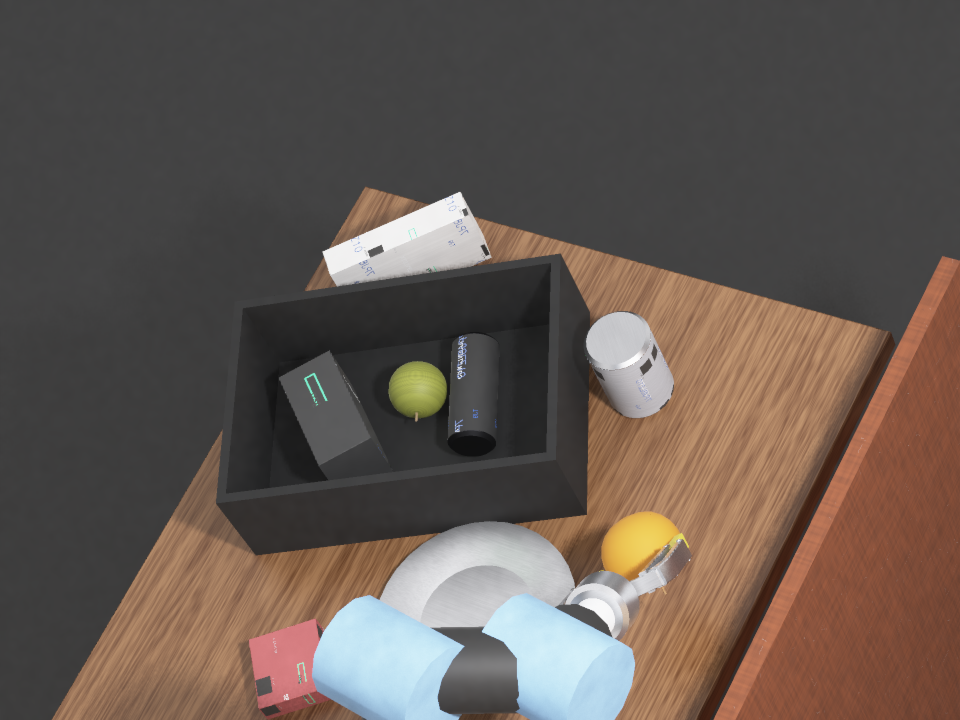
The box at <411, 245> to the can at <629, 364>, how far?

0.34 m.

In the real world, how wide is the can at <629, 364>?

0.07 m.

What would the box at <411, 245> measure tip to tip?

0.17 m.

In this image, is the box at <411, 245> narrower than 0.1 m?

Yep.

